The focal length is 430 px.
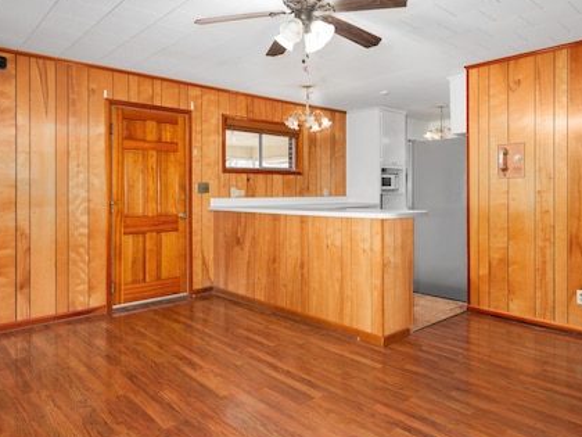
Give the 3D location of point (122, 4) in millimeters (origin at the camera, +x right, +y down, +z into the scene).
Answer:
(-1122, -1429, 2869)

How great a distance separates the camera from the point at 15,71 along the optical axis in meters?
3.84

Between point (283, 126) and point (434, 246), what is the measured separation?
100.0 inches

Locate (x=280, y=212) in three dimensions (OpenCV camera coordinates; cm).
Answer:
(-10, -6, 426)

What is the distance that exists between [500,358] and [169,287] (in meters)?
3.37

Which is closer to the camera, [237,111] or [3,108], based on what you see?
[3,108]

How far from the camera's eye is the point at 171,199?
4.88 metres

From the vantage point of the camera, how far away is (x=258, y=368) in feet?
9.96

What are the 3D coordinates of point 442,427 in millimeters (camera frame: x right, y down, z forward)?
(773, 1058, 2242)

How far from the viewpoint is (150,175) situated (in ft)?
15.4

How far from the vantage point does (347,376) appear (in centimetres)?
288

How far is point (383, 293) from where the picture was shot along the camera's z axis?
11.1 ft

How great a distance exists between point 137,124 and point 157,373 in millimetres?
2708

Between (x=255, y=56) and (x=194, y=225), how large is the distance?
2.08m

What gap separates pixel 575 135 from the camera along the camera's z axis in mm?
3596

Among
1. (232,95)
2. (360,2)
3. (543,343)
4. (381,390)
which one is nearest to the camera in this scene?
(360,2)

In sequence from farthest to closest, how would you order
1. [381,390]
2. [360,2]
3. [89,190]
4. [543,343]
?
1. [89,190]
2. [543,343]
3. [381,390]
4. [360,2]

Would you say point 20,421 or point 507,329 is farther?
point 507,329

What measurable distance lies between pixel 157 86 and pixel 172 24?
5.32ft

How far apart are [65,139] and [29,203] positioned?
0.67 metres

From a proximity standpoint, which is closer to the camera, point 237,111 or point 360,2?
point 360,2

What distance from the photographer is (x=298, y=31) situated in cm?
238

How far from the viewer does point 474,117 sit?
4267 mm
